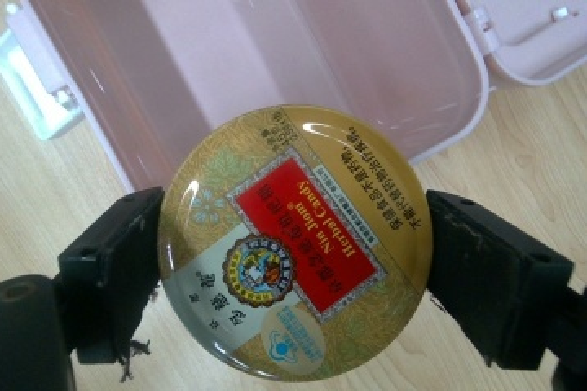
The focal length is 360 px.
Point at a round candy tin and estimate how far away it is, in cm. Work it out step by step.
Pixel: (295, 241)
Endpoints: (158, 243), (431, 243)
Size in the image = 431 − 158 = 273 px
Physical size ≈ 6.6 cm
Depth = focal length × physical size ÷ size in the image = 360 × 6.6 ÷ 273 = 8.7 cm
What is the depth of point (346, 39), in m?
0.236
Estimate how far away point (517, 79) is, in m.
0.158
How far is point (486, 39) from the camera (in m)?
0.146
